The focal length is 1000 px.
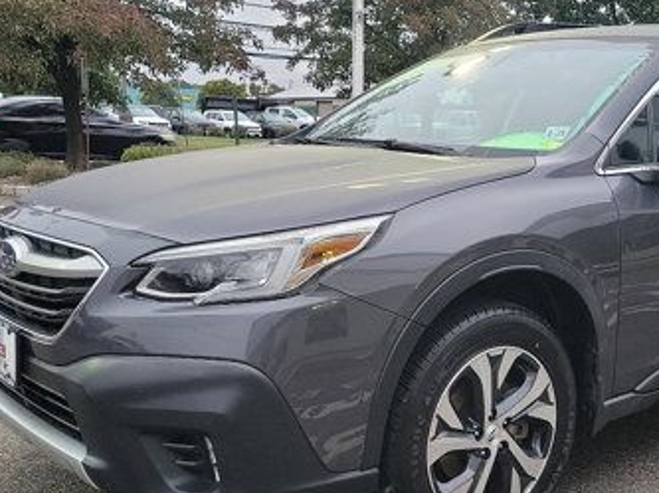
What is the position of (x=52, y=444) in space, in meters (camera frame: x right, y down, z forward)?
(-0.72, 0.52, 2.70)

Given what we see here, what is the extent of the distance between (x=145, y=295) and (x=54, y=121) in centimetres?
1863

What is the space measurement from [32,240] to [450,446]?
4.27ft

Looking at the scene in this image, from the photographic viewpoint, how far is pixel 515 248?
2809mm

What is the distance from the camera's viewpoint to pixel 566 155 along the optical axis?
309cm

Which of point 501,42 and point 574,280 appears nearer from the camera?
point 574,280

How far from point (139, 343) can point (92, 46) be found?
40.3 feet

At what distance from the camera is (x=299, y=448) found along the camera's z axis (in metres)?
2.48

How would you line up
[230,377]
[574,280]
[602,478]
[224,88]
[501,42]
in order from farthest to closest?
[224,88] > [501,42] > [602,478] > [574,280] > [230,377]

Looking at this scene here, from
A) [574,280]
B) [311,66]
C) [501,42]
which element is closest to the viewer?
[574,280]

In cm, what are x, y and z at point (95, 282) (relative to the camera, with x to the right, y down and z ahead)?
(-58, 9, 260)

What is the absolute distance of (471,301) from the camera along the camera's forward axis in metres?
2.82

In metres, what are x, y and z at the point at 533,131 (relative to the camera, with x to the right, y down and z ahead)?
(0.68, -0.38, 3.30)

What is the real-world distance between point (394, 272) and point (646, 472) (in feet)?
5.33

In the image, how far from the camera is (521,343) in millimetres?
2853

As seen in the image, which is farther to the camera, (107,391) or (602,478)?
(602,478)

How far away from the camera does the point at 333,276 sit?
2.50m

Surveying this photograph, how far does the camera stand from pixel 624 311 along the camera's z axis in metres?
3.11

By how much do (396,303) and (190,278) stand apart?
0.52 metres

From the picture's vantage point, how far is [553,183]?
9.80 ft

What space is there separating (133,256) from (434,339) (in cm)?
82

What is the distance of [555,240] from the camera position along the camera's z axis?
290 centimetres

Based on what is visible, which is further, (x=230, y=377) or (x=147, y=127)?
(x=147, y=127)
